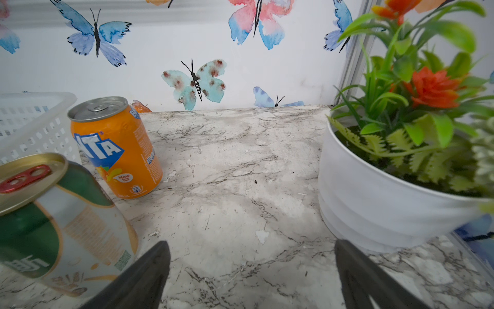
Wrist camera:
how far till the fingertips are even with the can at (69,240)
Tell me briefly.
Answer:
Around 1.8 cm to go.
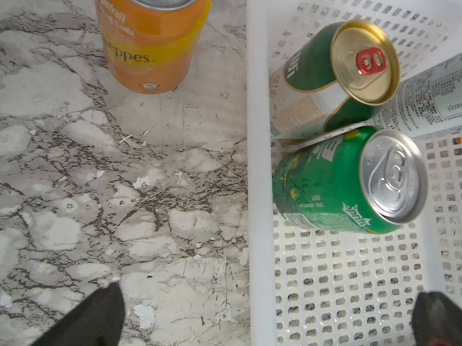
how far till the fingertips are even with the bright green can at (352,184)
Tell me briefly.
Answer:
Around 8.7 cm to go.
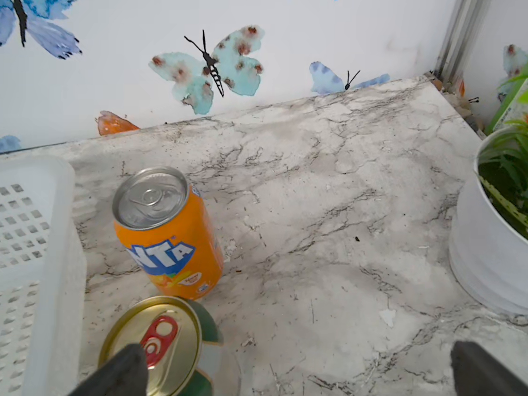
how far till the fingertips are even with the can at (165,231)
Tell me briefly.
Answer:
Around 11.8 cm to go.
